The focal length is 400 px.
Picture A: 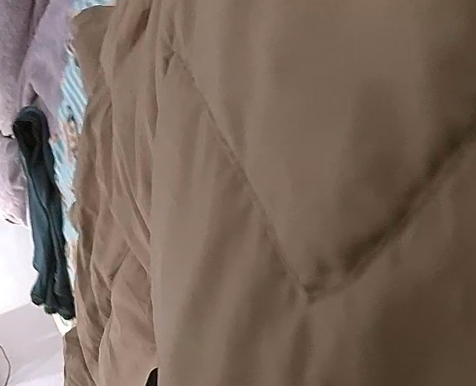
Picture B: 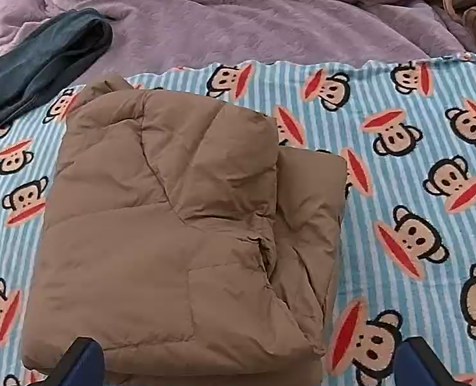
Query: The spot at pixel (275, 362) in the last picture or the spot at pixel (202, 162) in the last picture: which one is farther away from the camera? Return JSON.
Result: {"value": "spot at pixel (202, 162) in the last picture"}
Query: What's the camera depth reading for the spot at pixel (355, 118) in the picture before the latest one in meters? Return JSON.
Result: {"value_m": 0.064}
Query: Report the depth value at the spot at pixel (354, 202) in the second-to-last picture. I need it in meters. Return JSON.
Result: {"value_m": 0.064}
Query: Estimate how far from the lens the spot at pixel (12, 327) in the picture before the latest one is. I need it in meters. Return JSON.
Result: {"value_m": 1.447}
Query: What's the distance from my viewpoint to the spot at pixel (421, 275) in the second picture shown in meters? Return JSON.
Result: {"value_m": 0.375}
